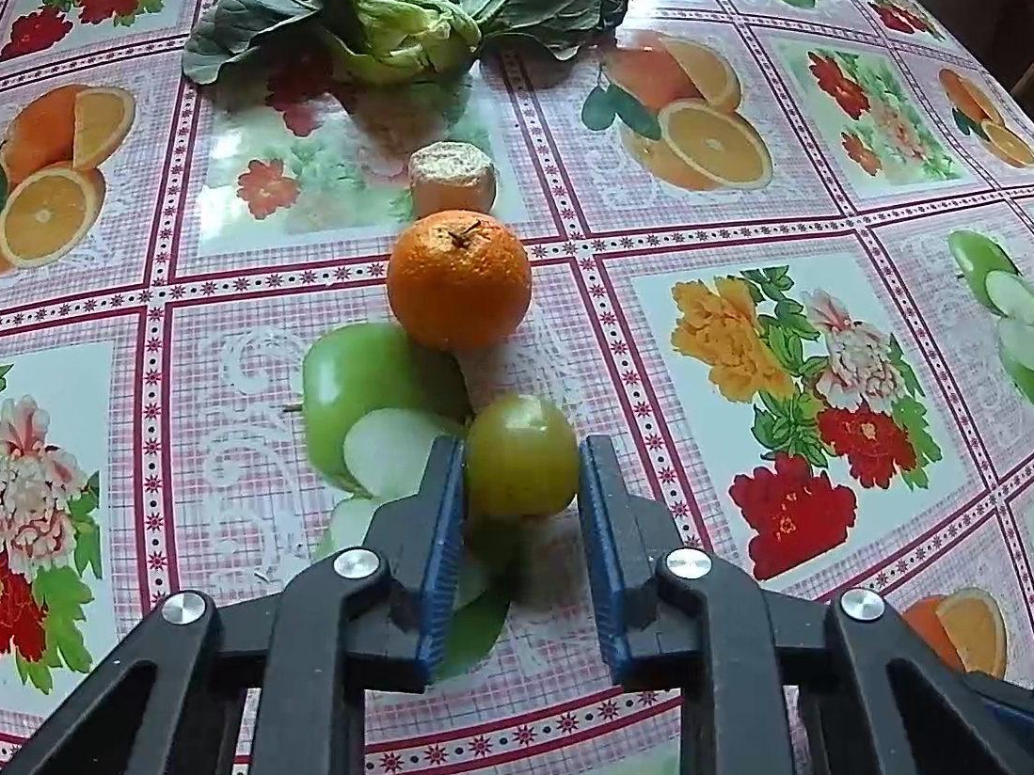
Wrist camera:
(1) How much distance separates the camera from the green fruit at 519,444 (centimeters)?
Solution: 11
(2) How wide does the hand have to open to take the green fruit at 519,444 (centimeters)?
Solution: 2
